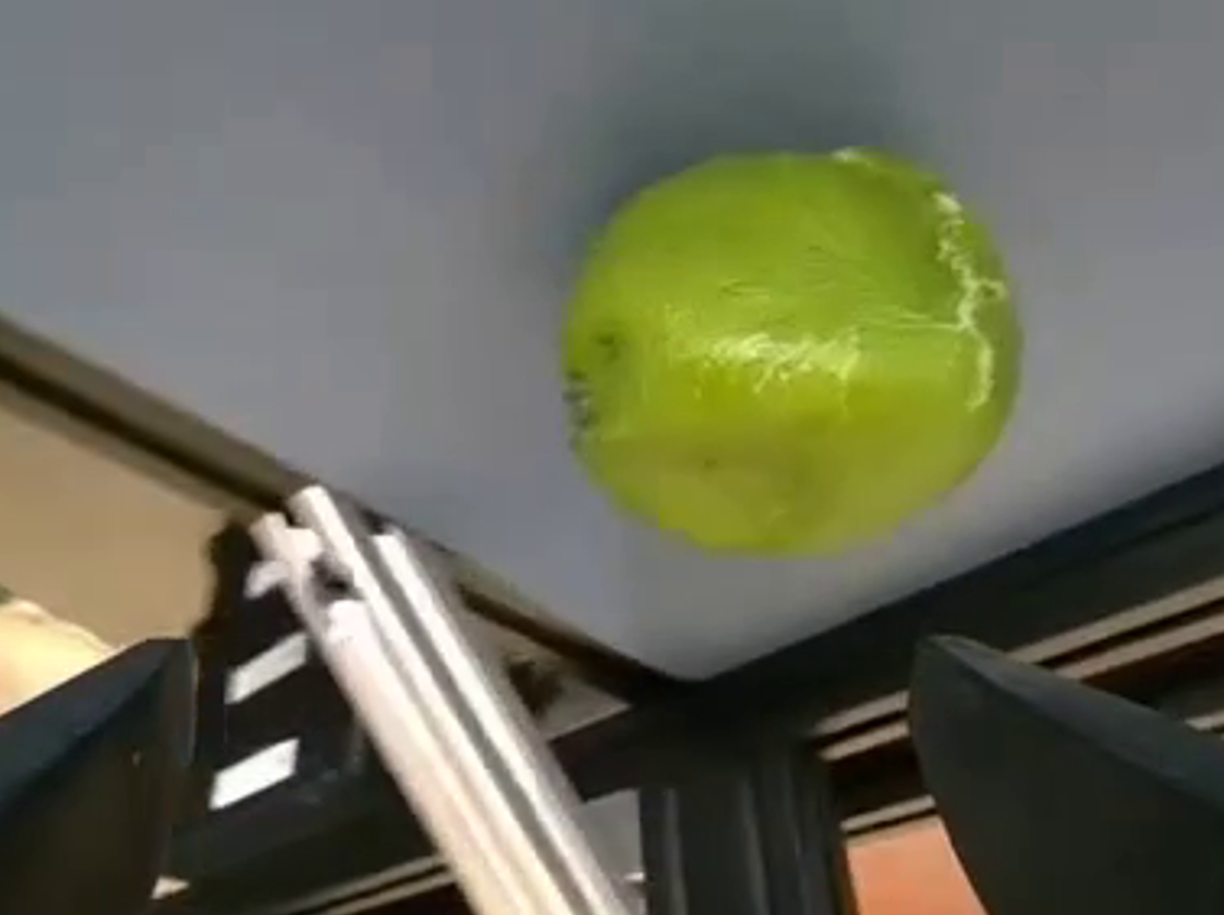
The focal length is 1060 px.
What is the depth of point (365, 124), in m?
0.14
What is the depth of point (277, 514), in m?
0.21
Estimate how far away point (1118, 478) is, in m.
0.20
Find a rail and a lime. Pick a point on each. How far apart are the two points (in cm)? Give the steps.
Rail: pixel (423, 754), depth ≈ 20.3 cm
Lime: pixel (793, 342), depth ≈ 12.1 cm
Offset in the image plane ≈ 8.0 cm
Depth offset = 20.3 - 12.1 = 8.2 cm
Total distance = sqrt(offset in the image plane^2 + depth offset^2) = sqrt(8.0^2 + 8.2^2) = 11.5 cm
